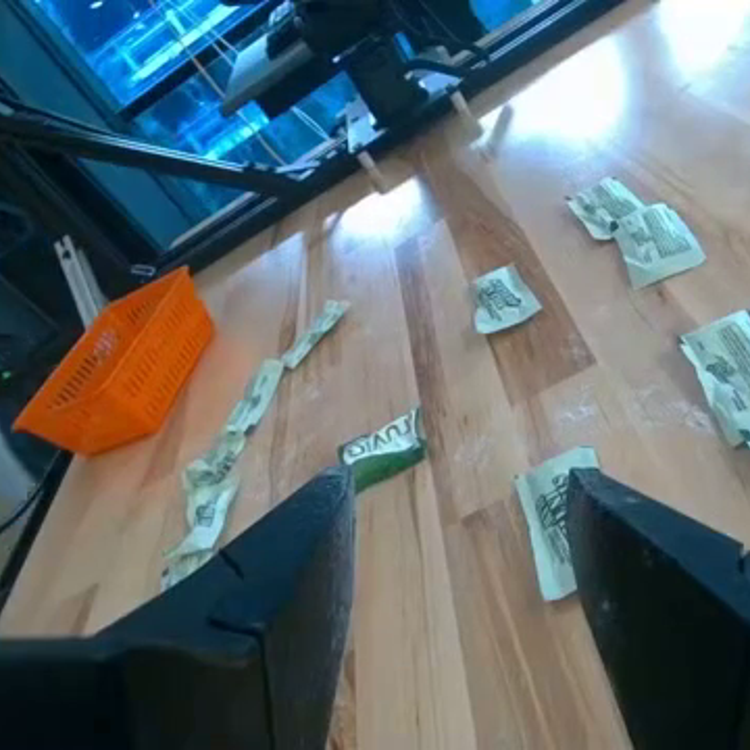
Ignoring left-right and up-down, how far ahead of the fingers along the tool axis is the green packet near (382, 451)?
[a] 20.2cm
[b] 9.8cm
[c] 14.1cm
a

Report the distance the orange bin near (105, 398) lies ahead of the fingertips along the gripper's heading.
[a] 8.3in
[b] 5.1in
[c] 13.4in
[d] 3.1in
c

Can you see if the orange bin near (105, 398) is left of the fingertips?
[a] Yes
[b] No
a

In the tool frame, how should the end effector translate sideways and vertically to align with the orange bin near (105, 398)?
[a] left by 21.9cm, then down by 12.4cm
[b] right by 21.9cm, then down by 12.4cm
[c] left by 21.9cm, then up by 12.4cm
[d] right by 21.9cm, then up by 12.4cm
a

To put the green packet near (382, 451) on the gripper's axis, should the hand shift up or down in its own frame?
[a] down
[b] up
a

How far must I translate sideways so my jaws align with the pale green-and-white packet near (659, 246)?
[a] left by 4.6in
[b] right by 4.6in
b

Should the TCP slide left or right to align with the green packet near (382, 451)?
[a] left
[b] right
a

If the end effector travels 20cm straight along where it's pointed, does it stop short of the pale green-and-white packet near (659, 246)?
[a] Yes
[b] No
a

